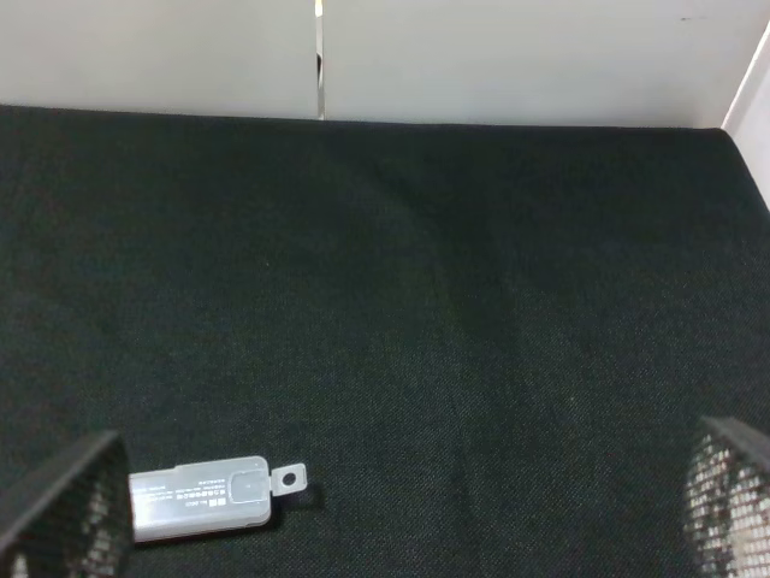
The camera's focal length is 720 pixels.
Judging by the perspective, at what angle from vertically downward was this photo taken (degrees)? 44
